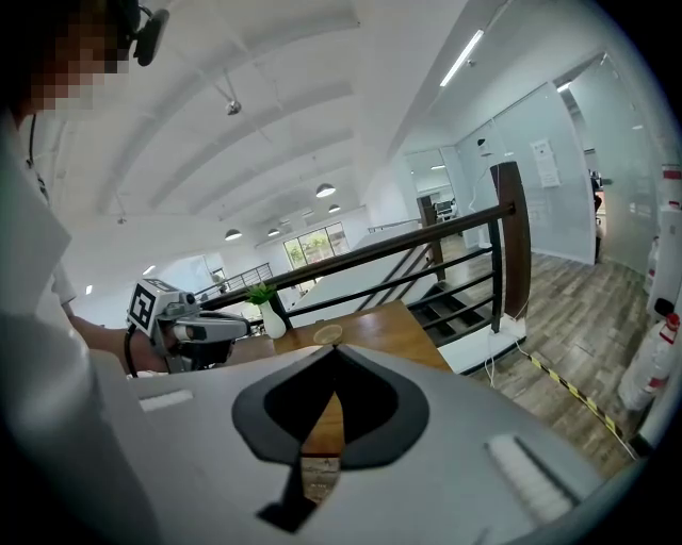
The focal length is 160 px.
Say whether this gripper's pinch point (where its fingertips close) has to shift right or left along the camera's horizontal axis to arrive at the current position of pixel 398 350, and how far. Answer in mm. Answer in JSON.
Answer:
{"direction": "right", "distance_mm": 204}

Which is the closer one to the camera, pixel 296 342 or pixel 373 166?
pixel 296 342

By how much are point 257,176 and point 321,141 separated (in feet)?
6.880

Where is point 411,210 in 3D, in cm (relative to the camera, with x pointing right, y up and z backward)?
(156.9, 117.0, -310.6)

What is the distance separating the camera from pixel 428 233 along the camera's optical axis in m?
0.791

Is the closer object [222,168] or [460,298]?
[460,298]

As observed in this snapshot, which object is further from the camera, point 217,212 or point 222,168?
point 217,212

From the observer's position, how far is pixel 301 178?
5103 millimetres

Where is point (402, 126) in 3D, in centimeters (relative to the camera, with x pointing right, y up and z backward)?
(80.4, 172.2, -153.4)

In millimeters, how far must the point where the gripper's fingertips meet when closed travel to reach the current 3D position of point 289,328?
949

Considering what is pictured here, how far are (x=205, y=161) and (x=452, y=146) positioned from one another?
563.9 centimetres

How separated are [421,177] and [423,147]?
0.712 meters

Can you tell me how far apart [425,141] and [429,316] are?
11.660 feet

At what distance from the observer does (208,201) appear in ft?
13.317

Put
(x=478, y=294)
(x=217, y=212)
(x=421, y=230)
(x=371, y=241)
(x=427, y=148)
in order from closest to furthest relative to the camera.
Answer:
1. (x=421, y=230)
2. (x=478, y=294)
3. (x=371, y=241)
4. (x=427, y=148)
5. (x=217, y=212)

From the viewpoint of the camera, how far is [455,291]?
0.863 meters

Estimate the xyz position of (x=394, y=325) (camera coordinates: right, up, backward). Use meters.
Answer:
(0.230, -0.236, -0.601)

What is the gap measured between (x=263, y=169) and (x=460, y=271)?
5.294m

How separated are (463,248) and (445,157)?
215.5 centimetres

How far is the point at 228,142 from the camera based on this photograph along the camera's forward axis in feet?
8.140

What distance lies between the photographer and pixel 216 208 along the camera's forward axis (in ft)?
14.982

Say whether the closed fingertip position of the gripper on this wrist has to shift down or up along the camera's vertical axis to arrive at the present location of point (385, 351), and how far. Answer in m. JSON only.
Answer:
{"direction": "down", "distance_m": 0.230}

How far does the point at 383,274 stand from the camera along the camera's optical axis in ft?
7.761

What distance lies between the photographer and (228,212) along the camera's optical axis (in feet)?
16.926

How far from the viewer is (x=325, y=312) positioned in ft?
8.413

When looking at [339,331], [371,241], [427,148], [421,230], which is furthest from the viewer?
[427,148]

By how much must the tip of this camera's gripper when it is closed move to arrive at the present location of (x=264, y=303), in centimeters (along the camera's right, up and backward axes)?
(-36.2, -14.2, -67.0)
